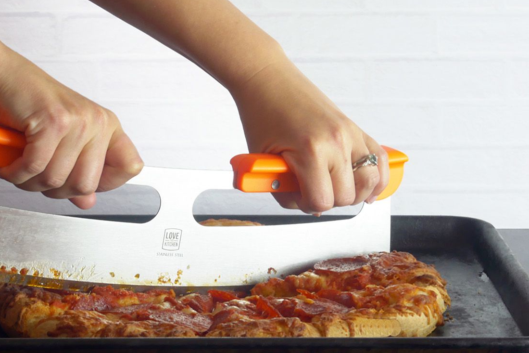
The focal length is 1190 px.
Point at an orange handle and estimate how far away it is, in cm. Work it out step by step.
Pixel: (286, 181)
Edges: (233, 174), (402, 171)
Apparent size = √((402 - 233)² + (174 - 171)²) = 169 px
Physical size ≈ 11.9 cm
Distance from the camera = focal length × physical size / apparent size = 1190 × 11.9 / 169 = 83.8 cm
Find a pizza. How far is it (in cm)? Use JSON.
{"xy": [244, 313], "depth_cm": 84.8}
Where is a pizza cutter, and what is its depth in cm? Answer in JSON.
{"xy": [120, 241], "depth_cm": 89.8}
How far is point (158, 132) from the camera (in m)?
1.217
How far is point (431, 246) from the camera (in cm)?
105.4
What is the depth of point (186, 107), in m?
1.214
